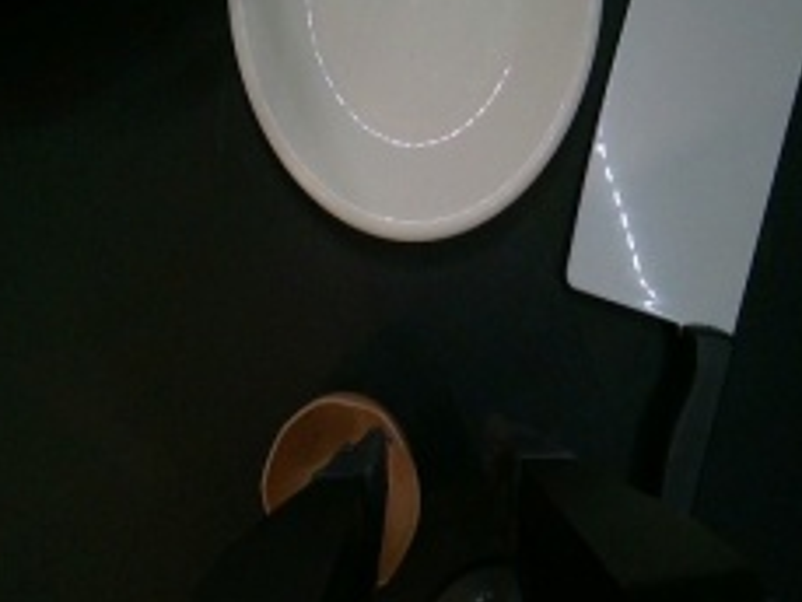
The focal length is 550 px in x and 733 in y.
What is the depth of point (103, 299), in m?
0.17
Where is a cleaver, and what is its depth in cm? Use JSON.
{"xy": [702, 131], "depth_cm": 16.1}
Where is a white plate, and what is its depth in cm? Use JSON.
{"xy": [418, 78], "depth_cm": 16.0}
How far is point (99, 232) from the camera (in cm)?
17.1
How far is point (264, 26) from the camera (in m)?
0.15
